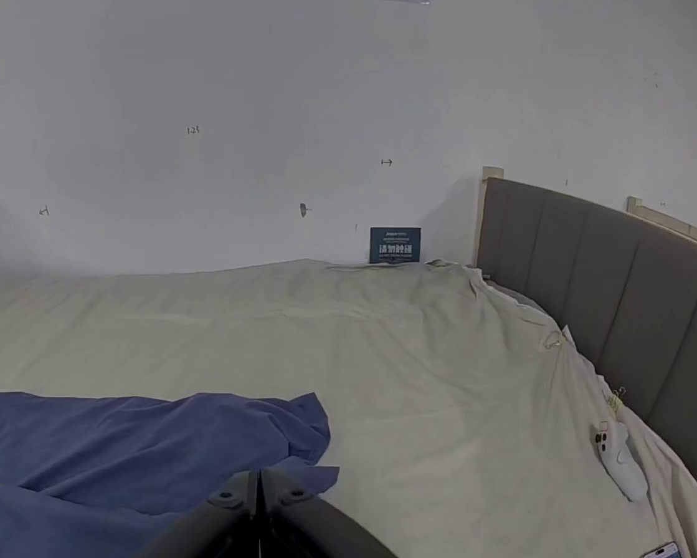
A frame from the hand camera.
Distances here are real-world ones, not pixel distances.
The distance separating the point at (542,238) and the point at (510,73) is roughly 685mm.
Seen from the camera, the point at (513,348) lies at a depth of 646mm.
Straight-line distance, the point at (261,132) to the point at (413,215): 560mm.
Judging by eye, the point at (245,210) is 1102mm from the camera.
The distance of the point at (513,348) from the point at (235,104) is about 999mm.
